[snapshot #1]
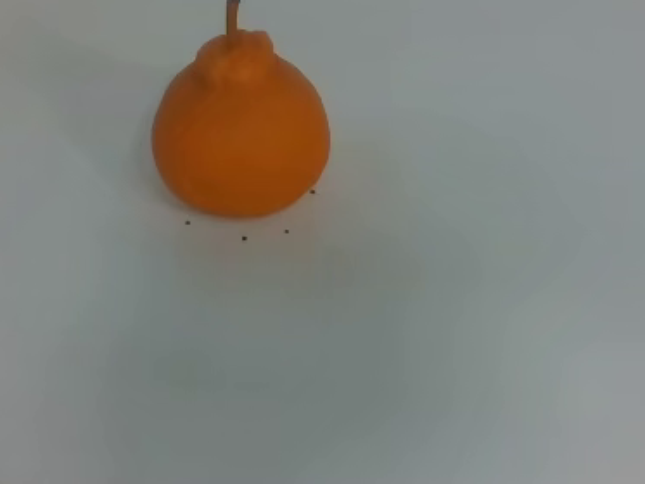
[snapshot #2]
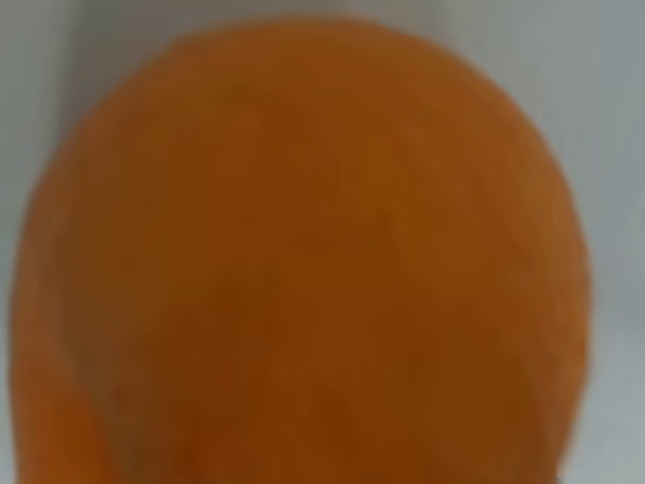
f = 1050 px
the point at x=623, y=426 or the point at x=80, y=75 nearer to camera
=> The point at x=80, y=75
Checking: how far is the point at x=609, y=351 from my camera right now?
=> 16.2 centimetres
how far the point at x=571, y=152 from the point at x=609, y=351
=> 3.2 centimetres
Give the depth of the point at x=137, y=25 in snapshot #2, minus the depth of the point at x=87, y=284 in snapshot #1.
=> -33.5 centimetres
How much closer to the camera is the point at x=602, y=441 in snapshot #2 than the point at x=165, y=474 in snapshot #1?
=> 24.6 centimetres
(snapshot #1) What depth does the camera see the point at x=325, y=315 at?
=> 47.2 centimetres
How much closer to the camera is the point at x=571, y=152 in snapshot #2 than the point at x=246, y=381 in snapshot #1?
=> 29.4 centimetres
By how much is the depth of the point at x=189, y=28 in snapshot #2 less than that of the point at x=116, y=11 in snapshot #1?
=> 46.9 centimetres
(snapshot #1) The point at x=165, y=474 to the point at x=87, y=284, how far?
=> 10.4 centimetres
